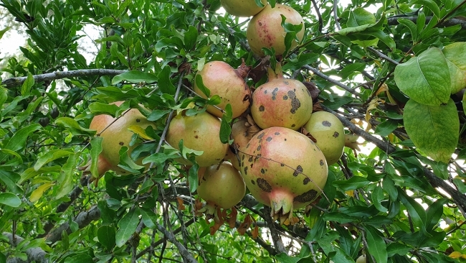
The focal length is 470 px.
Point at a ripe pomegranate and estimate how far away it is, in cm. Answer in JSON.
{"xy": [283, 170], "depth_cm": 48.7}
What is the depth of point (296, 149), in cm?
49.4
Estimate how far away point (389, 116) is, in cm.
53.6
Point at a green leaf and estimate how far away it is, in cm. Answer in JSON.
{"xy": [433, 128], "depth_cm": 45.3}
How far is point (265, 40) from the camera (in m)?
0.605
